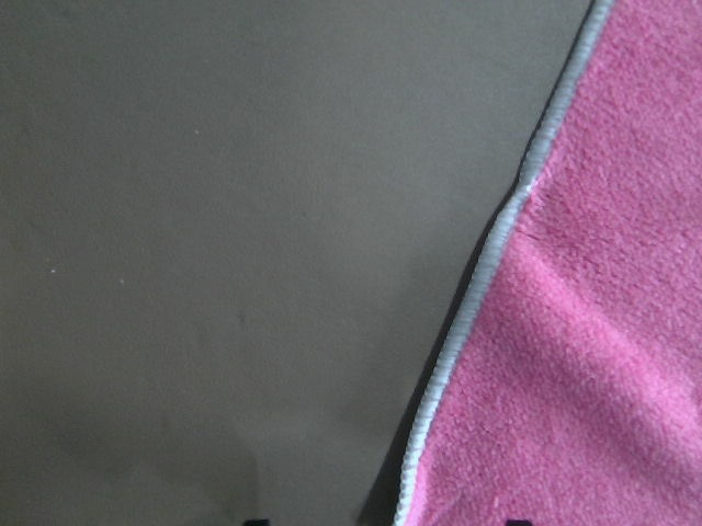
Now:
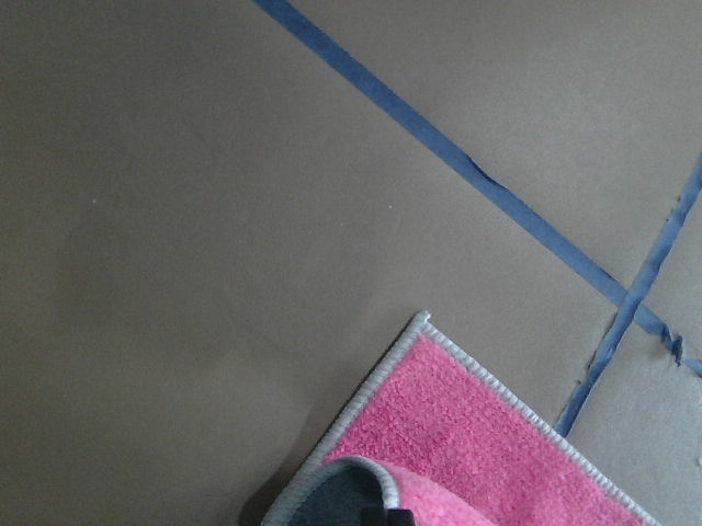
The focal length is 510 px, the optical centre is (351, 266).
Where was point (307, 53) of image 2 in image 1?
out of view
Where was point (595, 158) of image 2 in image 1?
out of view
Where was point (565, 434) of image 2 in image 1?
out of view
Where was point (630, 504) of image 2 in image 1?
out of view
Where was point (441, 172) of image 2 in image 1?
out of view
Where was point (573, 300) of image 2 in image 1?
out of view
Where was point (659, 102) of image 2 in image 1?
out of view
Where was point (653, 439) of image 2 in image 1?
out of view
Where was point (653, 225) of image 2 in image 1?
out of view
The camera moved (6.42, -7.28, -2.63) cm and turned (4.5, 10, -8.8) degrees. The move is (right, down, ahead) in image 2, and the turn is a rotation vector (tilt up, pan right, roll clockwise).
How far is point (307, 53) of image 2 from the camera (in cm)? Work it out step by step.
Same point in image 1: out of view, so can't triangulate
Depth by eye: about 22.0 cm
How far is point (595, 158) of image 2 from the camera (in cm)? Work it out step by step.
Same point in image 1: out of view, so can't triangulate
Depth by eye: about 25.6 cm
